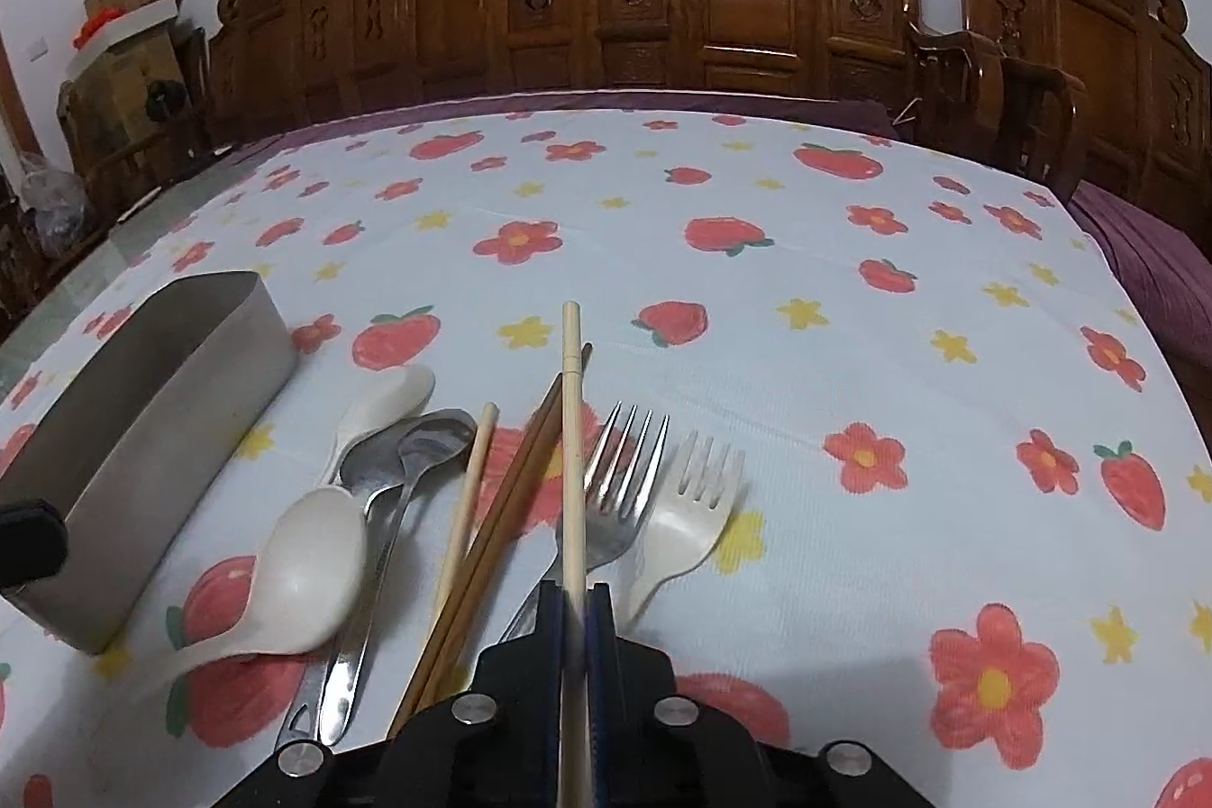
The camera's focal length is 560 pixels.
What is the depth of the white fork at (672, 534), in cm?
18.7
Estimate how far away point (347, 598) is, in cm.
17.0
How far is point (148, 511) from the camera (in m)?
0.192
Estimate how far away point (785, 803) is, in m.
0.064
